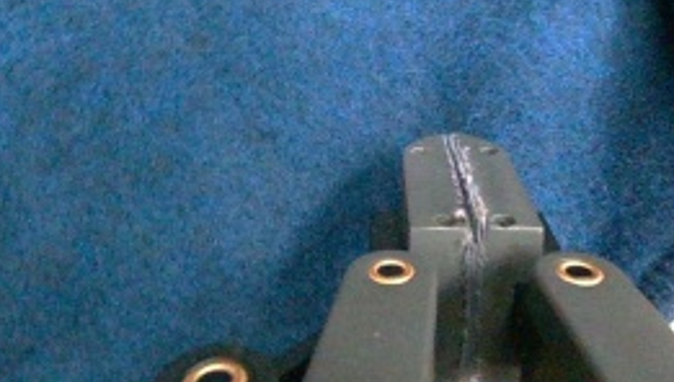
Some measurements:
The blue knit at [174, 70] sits 10.7cm from the camera.
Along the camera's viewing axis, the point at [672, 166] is 10.9cm out.
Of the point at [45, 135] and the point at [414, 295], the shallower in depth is the point at [414, 295].
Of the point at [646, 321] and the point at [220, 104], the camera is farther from the point at [220, 104].
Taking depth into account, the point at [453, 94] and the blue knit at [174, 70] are 5.5cm apart.
